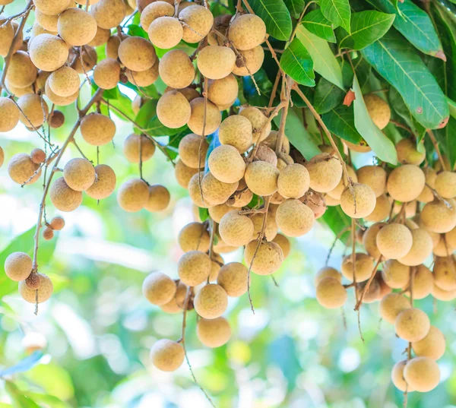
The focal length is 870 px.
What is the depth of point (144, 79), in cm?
61.1
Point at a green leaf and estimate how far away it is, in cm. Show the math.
Pixel: (408, 77)
Edges: (379, 39), (443, 121)
Apparent size = √((443 - 379)² + (121 - 39)²) = 104 px
True size ≈ 7.5 cm
Distance = focal length · true size / apparent size = 870 · 7.5 / 104 = 62.7 cm
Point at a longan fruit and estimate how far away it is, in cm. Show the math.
Pixel: (48, 52)
Edges: (29, 45), (67, 58)
Apparent size = √((67 - 29)² + (58 - 45)²) = 40 px
True size ≈ 2.6 cm
Distance = focal length · true size / apparent size = 870 · 2.6 / 40 = 56.5 cm
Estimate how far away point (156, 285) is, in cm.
65.9
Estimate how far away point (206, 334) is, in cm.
65.5
